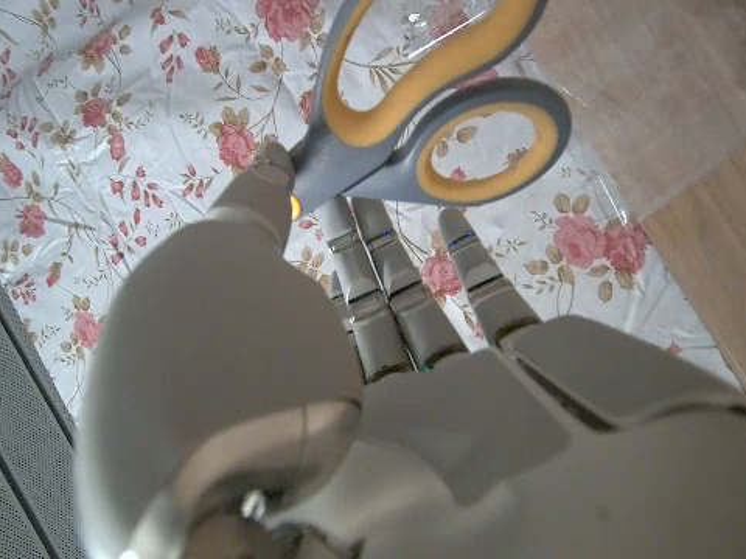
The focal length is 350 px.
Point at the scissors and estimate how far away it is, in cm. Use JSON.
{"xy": [352, 160], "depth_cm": 12.6}
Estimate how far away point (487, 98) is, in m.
0.105
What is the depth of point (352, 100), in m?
0.468
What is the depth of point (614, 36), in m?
0.285
